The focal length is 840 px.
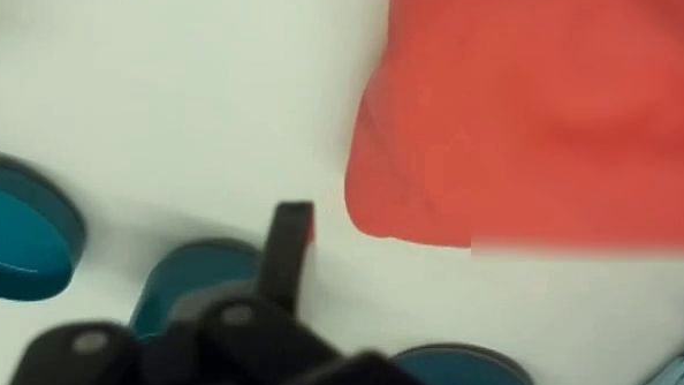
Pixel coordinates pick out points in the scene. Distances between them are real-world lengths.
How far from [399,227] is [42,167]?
0.808ft

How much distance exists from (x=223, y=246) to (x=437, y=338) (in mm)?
175

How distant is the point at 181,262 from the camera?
586 mm

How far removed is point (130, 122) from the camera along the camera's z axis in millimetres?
523

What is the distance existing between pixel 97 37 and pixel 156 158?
94mm

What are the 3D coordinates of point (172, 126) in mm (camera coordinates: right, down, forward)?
(-104, -41, 521)

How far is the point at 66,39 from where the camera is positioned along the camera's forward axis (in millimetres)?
484

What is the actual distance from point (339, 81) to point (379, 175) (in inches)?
2.46

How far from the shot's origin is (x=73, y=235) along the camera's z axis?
58.7 centimetres

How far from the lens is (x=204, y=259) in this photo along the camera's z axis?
0.582m

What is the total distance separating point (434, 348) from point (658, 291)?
0.565ft

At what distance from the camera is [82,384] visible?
0.104 meters

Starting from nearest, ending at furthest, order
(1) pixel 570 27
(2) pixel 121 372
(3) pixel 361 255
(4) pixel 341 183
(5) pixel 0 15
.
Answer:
(2) pixel 121 372, (1) pixel 570 27, (5) pixel 0 15, (4) pixel 341 183, (3) pixel 361 255

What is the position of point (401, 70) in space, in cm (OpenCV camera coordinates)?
(2.8, -5.8, 40.0)

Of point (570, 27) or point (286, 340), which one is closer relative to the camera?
point (286, 340)

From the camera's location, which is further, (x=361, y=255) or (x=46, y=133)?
(x=361, y=255)

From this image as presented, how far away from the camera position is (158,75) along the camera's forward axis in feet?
1.620

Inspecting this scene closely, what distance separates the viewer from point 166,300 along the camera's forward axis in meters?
0.562

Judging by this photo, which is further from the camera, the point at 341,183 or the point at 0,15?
the point at 341,183

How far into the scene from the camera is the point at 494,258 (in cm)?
56.7

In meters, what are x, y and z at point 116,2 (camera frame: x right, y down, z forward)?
(-0.123, -0.104, 0.460)

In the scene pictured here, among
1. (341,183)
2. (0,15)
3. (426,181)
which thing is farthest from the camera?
(341,183)

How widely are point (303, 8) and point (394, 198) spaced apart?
0.114 meters
